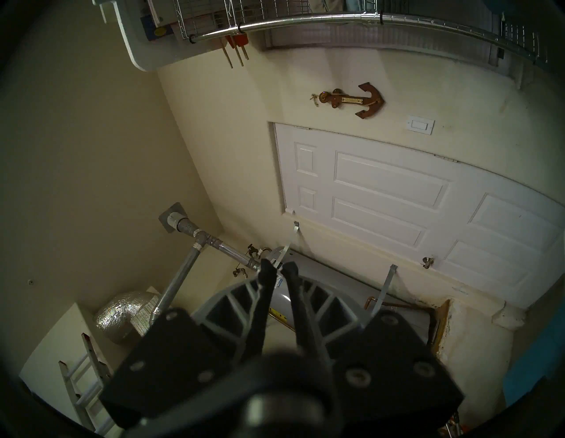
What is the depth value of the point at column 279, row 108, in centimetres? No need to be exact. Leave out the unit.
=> 123
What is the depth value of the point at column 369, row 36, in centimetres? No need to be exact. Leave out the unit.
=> 75
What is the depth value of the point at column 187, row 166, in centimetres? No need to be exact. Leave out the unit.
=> 224
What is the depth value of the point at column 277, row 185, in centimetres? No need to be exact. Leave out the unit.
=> 170
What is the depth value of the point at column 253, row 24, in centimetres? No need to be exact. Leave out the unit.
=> 49
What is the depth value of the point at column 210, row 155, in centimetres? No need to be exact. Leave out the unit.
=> 200
